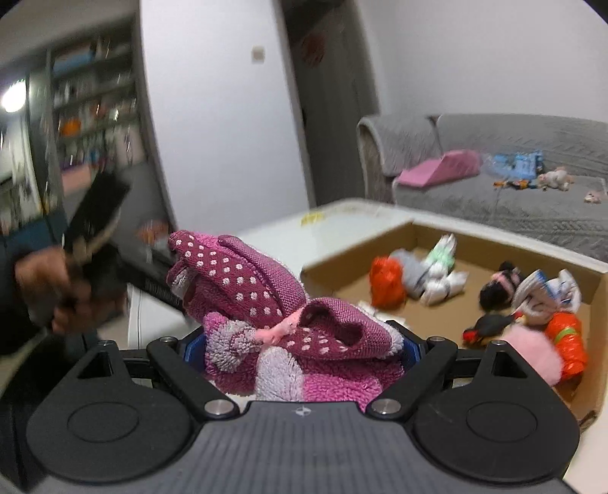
From the lens, the spot at pixel (326, 203) is about 2.79 m away.
From the lens, the spot at pixel (362, 472) is about 0.04 m away.
From the lens, the spot at pixel (224, 42) is about 1.23 m away.
From the lens, the spot at pixel (331, 36) is about 1.80 m away.
